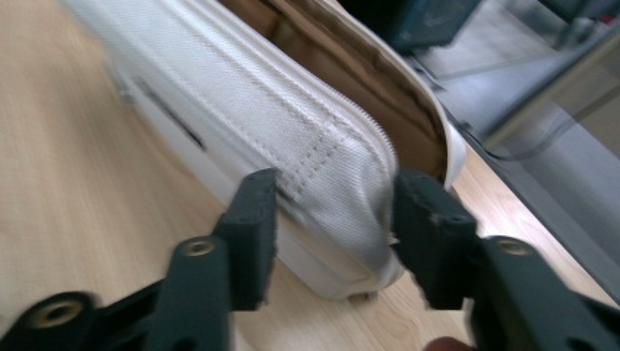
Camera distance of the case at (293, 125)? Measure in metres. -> ~0.099 metres
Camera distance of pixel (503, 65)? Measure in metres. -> ~2.009 metres
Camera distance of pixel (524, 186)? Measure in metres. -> ~1.406 metres
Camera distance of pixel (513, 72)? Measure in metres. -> ~1.996 metres
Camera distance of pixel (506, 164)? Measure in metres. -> ~1.455 metres
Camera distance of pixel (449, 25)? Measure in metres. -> ~1.606 metres
